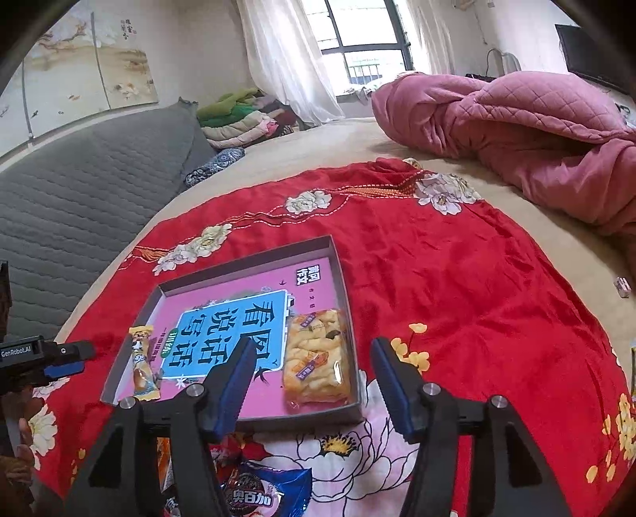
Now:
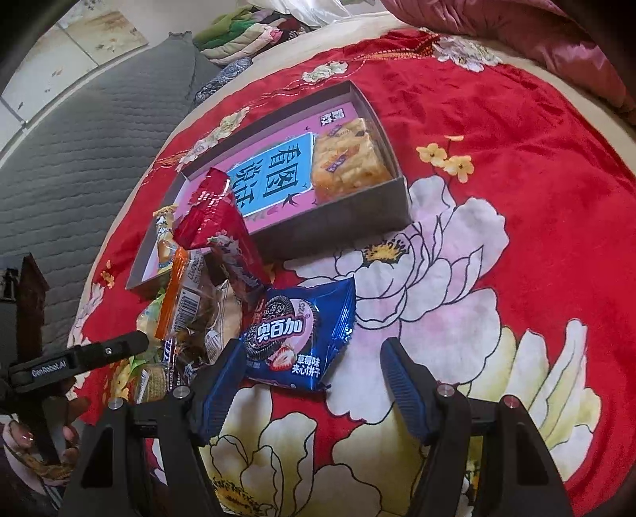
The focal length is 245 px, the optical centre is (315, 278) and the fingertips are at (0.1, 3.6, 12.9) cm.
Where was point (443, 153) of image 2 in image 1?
[404, 349]
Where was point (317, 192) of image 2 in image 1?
[286, 394]
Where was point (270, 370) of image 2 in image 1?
out of view
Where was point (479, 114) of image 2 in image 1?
[448, 295]
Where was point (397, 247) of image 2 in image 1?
[349, 443]
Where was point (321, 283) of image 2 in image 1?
[286, 468]
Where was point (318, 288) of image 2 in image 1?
[283, 473]
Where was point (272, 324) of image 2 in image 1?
[246, 492]
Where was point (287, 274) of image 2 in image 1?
[256, 446]
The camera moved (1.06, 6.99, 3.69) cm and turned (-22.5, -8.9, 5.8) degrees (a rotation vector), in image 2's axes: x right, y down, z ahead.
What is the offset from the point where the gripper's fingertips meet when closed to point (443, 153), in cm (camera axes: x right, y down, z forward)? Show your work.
Same point in image 1: (404, 349)
Lens distortion: too large to triangulate
Depth by eye ≈ 14.9 cm
Right of the camera ≈ 9.7 cm
Down from the camera ≈ -9.5 cm
Offset = (right, down, depth) - fingertips = (9.7, -9.5, 14.9) - (0.1, 3.6, 12.9) = (9.6, -13.1, 2.0) cm
Between the fingers? no
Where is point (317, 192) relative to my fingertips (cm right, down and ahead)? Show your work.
Same point in image 1: (286, 394)
Lens distortion: too large to triangulate
Depth by eye ≈ 15.0 cm
Right of the camera ≈ 0.1 cm
Down from the camera ≈ -5.5 cm
Offset = (right, down, depth) - fingertips = (0.1, -5.5, 15.0) - (0.1, 3.6, 12.9) = (0.0, -9.1, 2.1) cm
Between the fingers? no
